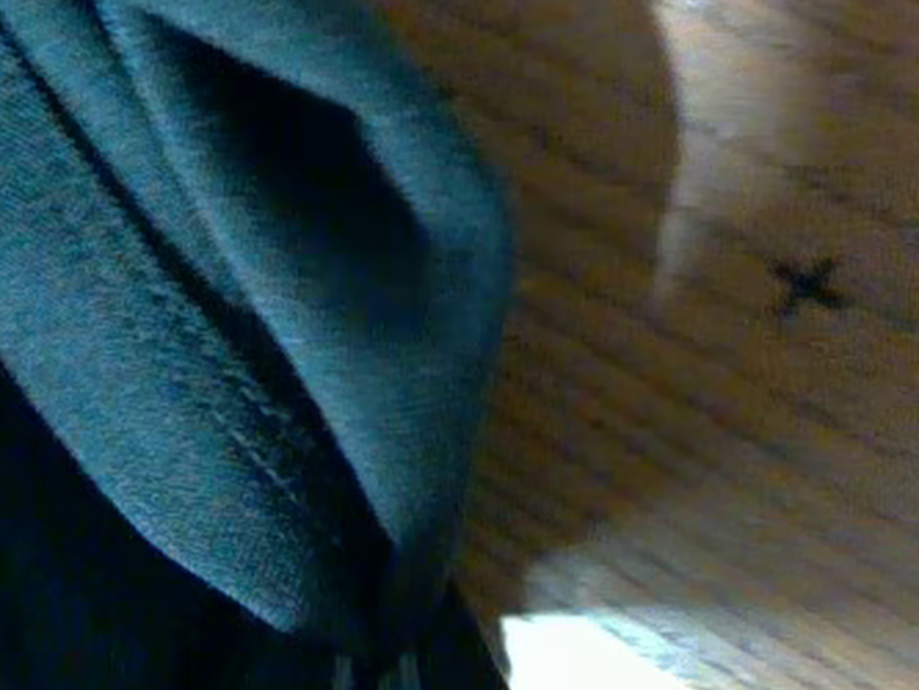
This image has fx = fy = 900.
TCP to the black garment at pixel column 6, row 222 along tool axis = 0.009 m.
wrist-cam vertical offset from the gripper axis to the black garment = 0.043 m up.
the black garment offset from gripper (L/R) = 0.036 m to the left.
